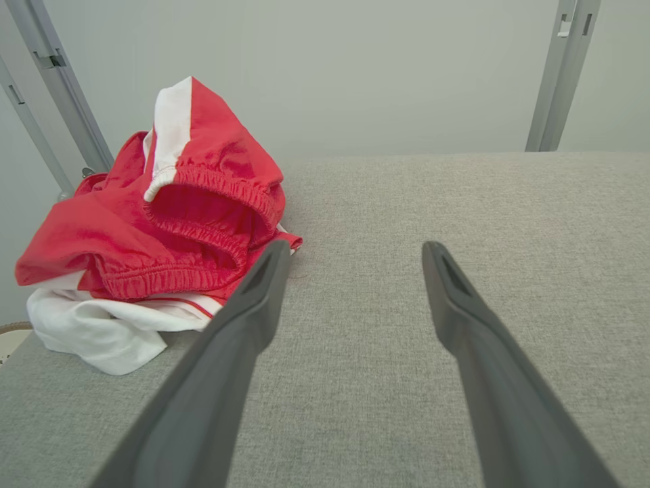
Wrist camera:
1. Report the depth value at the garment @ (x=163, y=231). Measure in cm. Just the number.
23.0
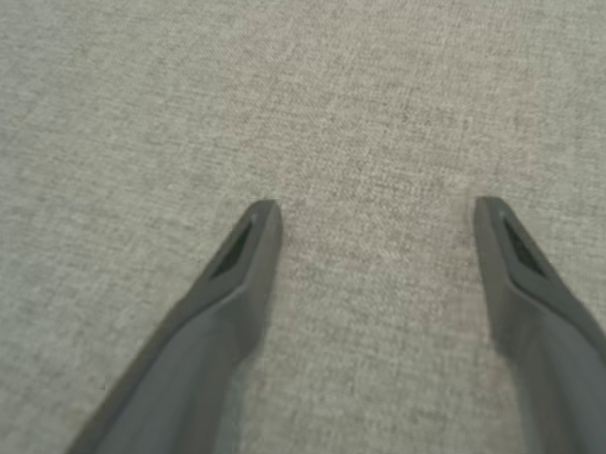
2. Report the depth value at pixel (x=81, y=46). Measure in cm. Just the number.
15.0
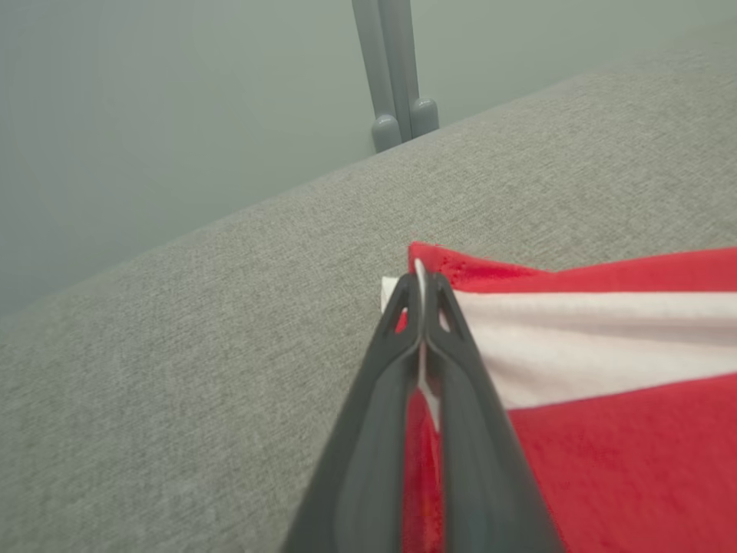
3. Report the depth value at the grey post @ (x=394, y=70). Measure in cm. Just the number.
45.9
